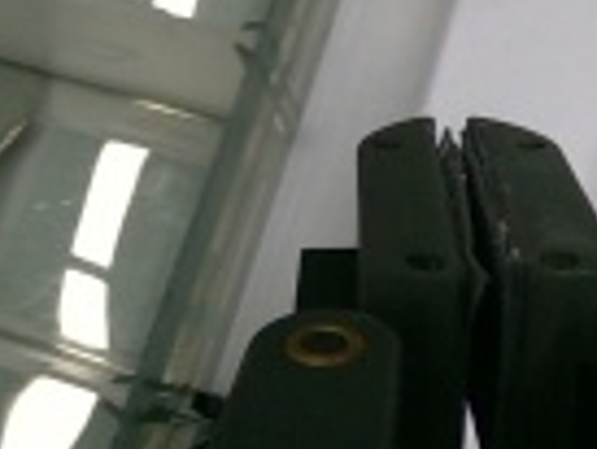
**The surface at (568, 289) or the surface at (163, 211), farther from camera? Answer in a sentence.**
In this photo, of the surface at (568, 289) and the surface at (163, 211), the more distant one is the surface at (163, 211).

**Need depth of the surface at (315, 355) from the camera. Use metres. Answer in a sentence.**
The estimated depth of the surface at (315, 355) from the camera is 0.071m.

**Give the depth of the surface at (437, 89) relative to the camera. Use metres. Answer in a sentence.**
The distance between the lens and the surface at (437, 89) is 0.164m.

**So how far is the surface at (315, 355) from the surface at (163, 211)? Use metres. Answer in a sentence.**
Measured point to point, the surface at (315, 355) and the surface at (163, 211) are 0.099m apart.

